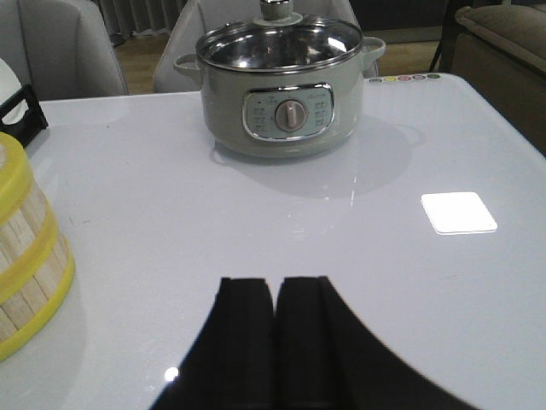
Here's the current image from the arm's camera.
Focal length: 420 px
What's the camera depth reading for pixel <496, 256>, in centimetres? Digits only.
43.8
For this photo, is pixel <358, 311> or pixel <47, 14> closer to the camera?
pixel <358, 311>
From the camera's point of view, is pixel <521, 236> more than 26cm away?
yes
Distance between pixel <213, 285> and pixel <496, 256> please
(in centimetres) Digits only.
29.3
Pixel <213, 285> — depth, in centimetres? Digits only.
42.3
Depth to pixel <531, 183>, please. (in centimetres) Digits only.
53.6
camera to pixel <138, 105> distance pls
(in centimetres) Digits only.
80.0
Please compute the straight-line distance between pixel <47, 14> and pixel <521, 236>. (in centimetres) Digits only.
97.2
